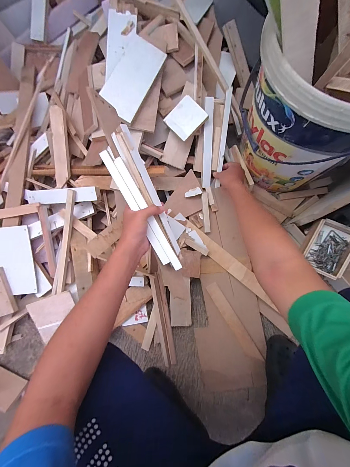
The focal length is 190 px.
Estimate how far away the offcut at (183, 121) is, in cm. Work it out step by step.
Endpoints: (199, 105), (173, 131)
Real size ≈ 10.7 cm
Size in the image = √((199 - 173)² + (131 - 105)²) = 37 px
Depth = focal length × real size / size in the image = 190 × 10.7 / 37 = 54.9 cm
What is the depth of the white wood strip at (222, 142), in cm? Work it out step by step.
Endpoints: (229, 87), (217, 187)
Real size ≈ 29.7 cm
Size in the image = √((229 - 217)² + (187 - 87)²) = 101 px
Depth = focal length × real size / size in the image = 190 × 29.7 / 101 = 55.9 cm
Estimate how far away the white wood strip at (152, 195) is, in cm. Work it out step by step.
Endpoints: (120, 128), (178, 256)
Real size ≈ 29.3 cm
Size in the image = √((178 - 120)² + (256 - 128)²) = 141 px
Depth = focal length × real size / size in the image = 190 × 29.3 / 141 = 39.5 cm
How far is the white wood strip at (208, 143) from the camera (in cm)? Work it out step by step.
Endpoints: (209, 96), (205, 188)
Real size ≈ 27.6 cm
Size in the image = √((209 - 205)² + (188 - 96)²) = 92 px
Depth = focal length × real size / size in the image = 190 × 27.6 / 92 = 57.0 cm
